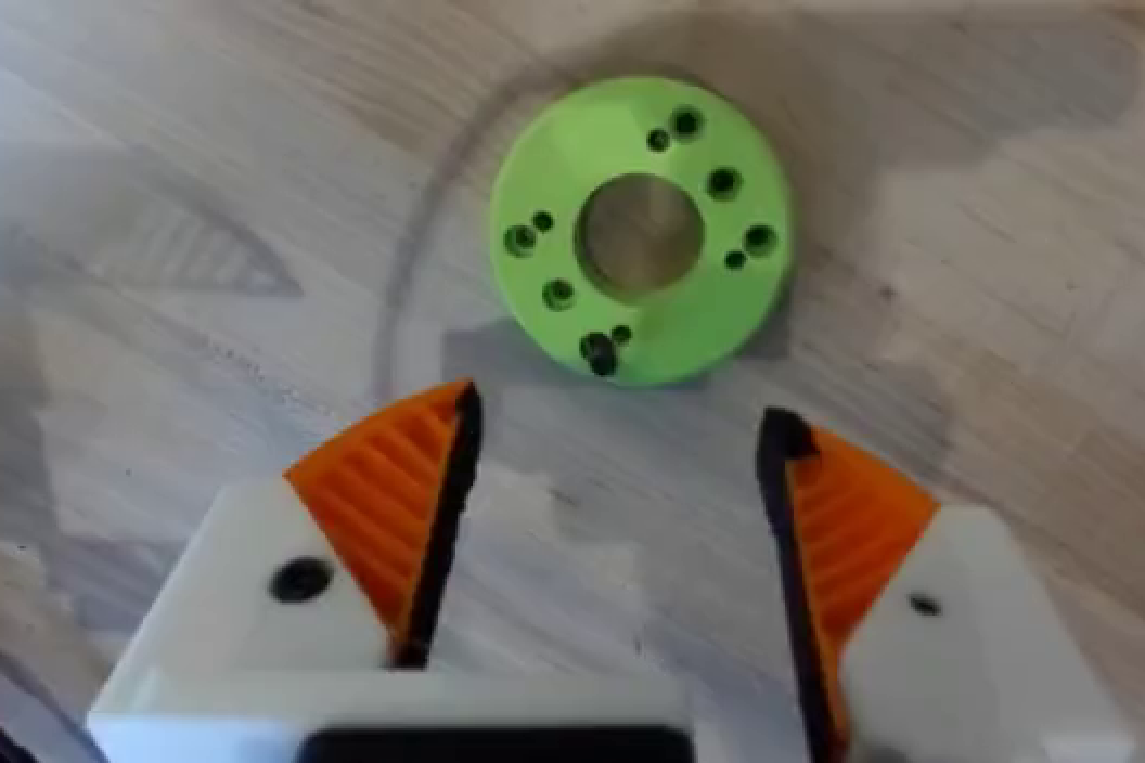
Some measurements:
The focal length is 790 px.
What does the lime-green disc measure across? 8.5 cm
